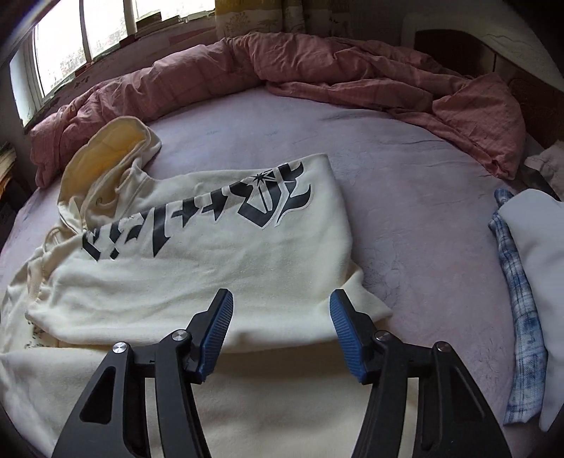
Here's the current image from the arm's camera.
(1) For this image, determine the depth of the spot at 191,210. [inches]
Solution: 8.7 in
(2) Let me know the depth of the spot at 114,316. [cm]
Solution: 15.3 cm
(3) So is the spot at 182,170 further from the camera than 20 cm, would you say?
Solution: yes
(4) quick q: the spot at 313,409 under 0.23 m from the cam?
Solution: yes
